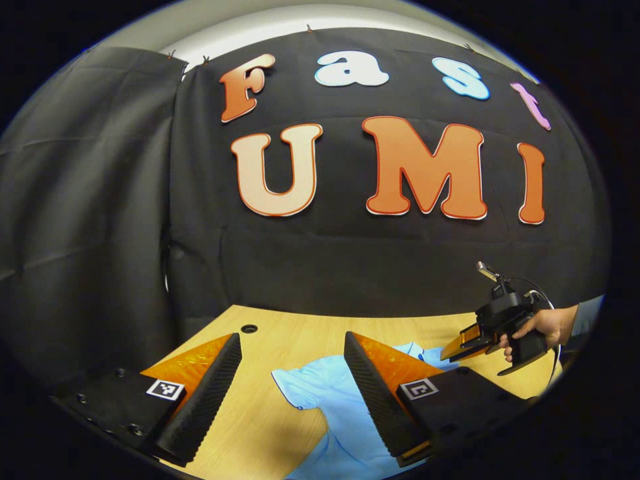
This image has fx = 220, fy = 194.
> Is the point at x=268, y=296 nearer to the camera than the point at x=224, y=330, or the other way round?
the point at x=224, y=330
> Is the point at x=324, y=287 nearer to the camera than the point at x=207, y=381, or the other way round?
the point at x=207, y=381
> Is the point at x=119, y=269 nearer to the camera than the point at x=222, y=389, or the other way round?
the point at x=222, y=389
